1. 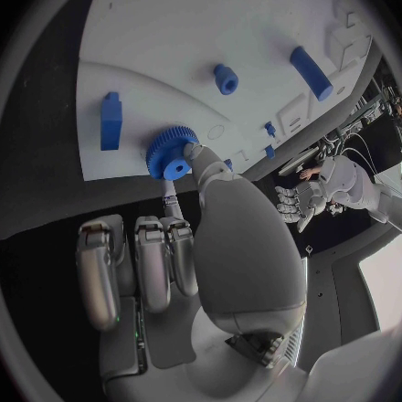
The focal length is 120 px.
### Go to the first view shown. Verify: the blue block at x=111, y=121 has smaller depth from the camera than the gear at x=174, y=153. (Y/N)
Y.

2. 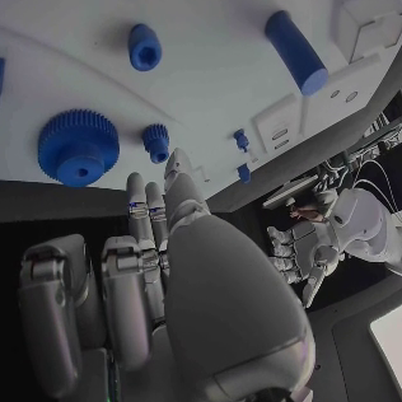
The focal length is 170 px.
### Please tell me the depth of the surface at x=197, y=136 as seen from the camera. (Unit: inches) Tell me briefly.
Approximately 6.9 inches.

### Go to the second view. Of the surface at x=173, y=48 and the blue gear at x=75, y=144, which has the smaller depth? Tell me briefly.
The surface at x=173, y=48 is closer to the camera.

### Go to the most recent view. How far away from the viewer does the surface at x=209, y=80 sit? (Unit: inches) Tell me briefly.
It's about 4.2 inches away.

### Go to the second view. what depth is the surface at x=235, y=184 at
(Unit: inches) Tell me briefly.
Somewhere near 16.5 inches.

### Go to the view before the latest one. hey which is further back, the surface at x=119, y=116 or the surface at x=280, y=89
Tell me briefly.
The surface at x=280, y=89 sits farther back.

